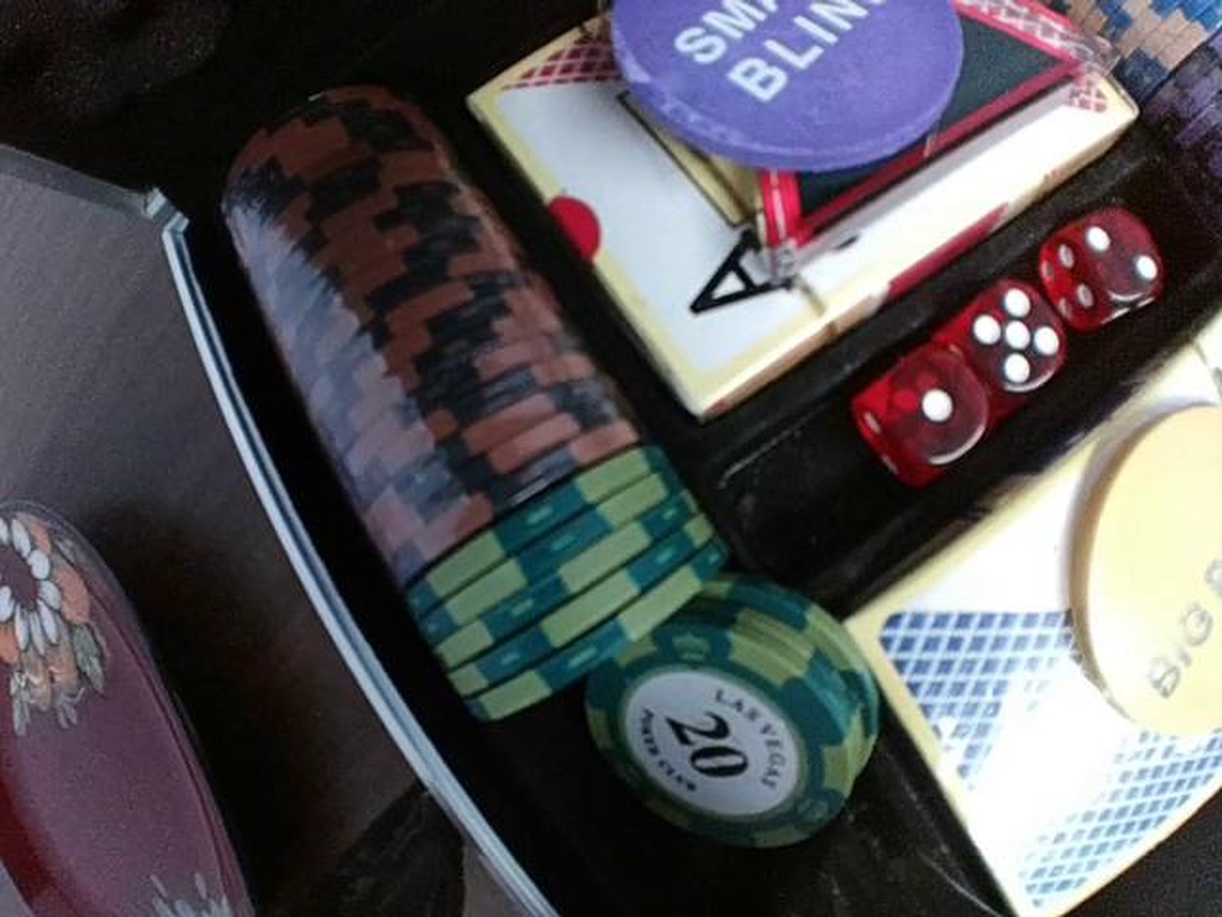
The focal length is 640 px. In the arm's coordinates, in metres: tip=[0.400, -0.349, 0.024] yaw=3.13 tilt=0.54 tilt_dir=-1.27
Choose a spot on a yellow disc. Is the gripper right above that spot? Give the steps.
Yellow disc: pixel (1148, 553)
Going straight down, the gripper lands at: (635, 811)
Error right in the image: about 0.072 m
Error up in the image: about 0.041 m
Image right, in the arm's axes = (cos(yaw), sin(yaw)) = (cos(3.13), sin(3.13)) = (-1.000, 0.012)
Image up, in the arm's axes = (-sin(yaw), cos(yaw)) = (-0.012, -1.000)
Move = error right * image right + error up * image up = 0.072 * (-1.000, 0.012) + 0.041 * (-0.012, -1.000) = (-0.072, -0.040) m
Target = tip + move = (0.400, -0.349) + (-0.072, -0.040) = (0.328, -0.389) m
Length of the move = sqrt((-0.072)^2 + (-0.040)^2) = 0.082 m
Lined up (within 0.02 m)? 0.082 >= 0.02, so no
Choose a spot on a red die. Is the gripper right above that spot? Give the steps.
Red die: pixel (1100, 266)
Going straight down, the gripper lands at: (635, 811)
Error right in the image: about 0.074 m
Error up in the image: about 0.083 m
Image right, in the arm's axes = (cos(yaw), sin(yaw)) = (cos(3.13), sin(3.13)) = (-1.000, 0.012)
Image up, in the arm's axes = (-sin(yaw), cos(yaw)) = (-0.012, -1.000)
Move = error right * image right + error up * image up = 0.074 * (-1.000, 0.012) + 0.083 * (-0.012, -1.000) = (-0.075, -0.082) m
Target = tip + move = (0.400, -0.349) + (-0.075, -0.082) = (0.325, -0.431) m
Length of the move = sqrt((-0.075)^2 + (-0.082)^2) = 0.111 m
Lined up (within 0.02 m)? 0.111 >= 0.02, so no
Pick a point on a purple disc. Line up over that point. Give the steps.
Purple disc: pixel (770, 85)
Going straight down, the gripper lands at: (635, 811)
Error right in the image: about 0.022 m
Error up in the image: about 0.097 m
Image right, in the arm's axes = (cos(yaw), sin(yaw)) = (cos(3.13), sin(3.13)) = (-1.000, 0.012)
Image up, in the arm's axes = (-sin(yaw), cos(yaw)) = (-0.012, -1.000)
Move = error right * image right + error up * image up = 0.022 * (-1.000, 0.012) + 0.097 * (-0.012, -1.000) = (-0.023, -0.097) m
Target = tip + move = (0.400, -0.349) + (-0.023, -0.097) = (0.377, -0.446) m
Length of the move = sqrt((-0.023)^2 + (-0.097)^2) = 0.100 m
Lined up to begin with (within 0.02 m)? 0.100 >= 0.02, so no
